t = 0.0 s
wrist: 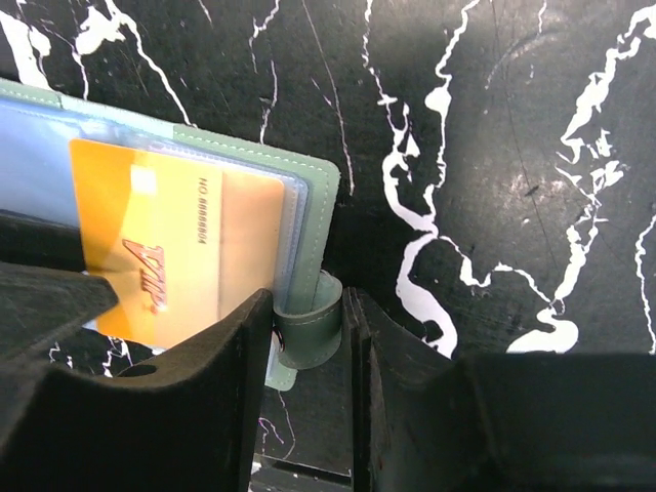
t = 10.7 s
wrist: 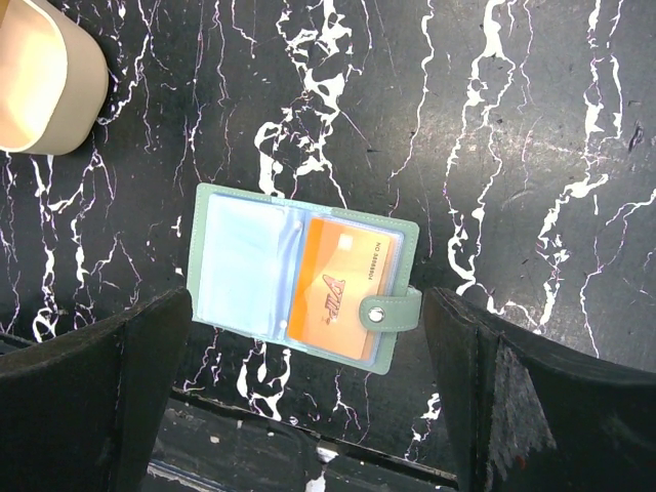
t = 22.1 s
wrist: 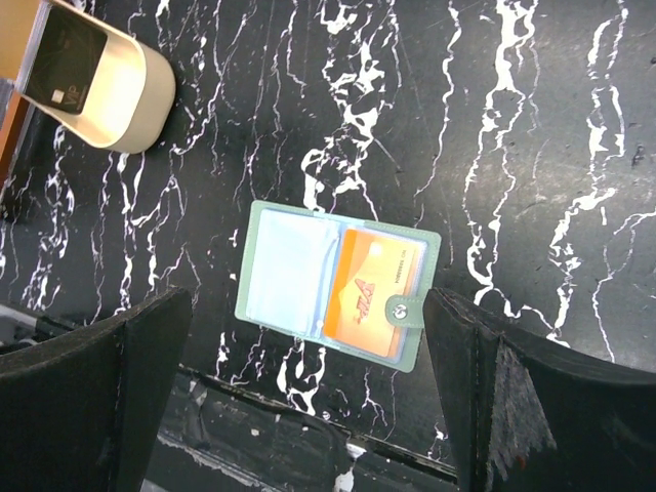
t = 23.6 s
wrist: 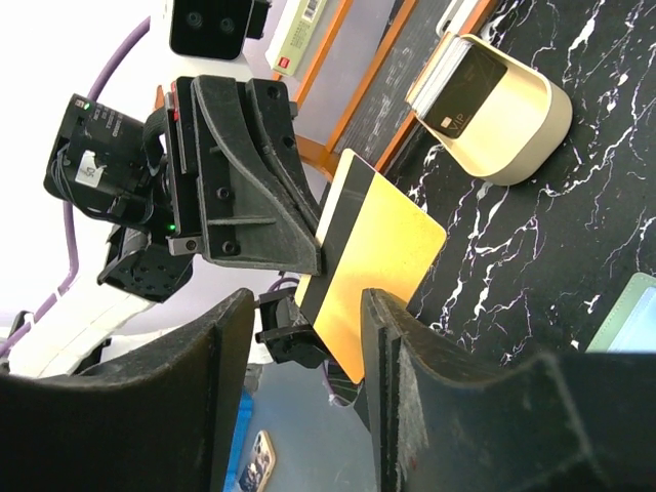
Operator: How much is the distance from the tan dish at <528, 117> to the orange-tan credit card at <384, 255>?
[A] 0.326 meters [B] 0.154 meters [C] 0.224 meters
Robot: A
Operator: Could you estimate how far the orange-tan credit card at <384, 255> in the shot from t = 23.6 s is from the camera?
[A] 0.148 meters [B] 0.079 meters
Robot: A
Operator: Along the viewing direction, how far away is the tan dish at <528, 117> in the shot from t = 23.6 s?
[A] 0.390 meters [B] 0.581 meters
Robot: A
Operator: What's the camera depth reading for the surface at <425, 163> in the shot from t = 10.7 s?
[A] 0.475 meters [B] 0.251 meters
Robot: B
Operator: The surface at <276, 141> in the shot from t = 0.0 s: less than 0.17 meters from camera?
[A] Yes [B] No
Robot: A
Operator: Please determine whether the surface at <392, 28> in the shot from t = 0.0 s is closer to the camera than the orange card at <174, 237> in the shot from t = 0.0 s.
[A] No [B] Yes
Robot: B
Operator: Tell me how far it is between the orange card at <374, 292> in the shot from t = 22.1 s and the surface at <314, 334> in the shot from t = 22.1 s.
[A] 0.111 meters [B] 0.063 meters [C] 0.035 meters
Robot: B
